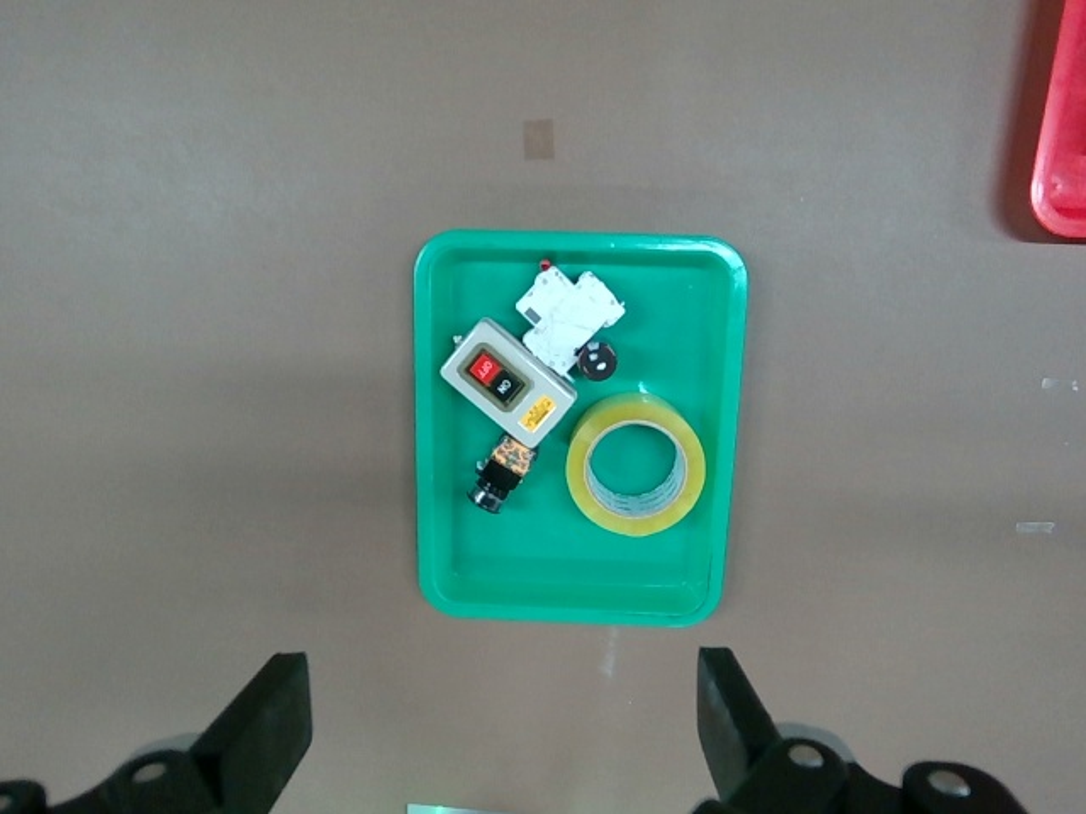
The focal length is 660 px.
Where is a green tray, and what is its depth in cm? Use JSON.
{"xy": [537, 560], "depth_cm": 59.6}
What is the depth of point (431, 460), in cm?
55.2
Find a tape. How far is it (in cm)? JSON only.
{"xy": [635, 516], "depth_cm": 53.6}
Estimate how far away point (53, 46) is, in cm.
52.6
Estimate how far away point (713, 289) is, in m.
0.534
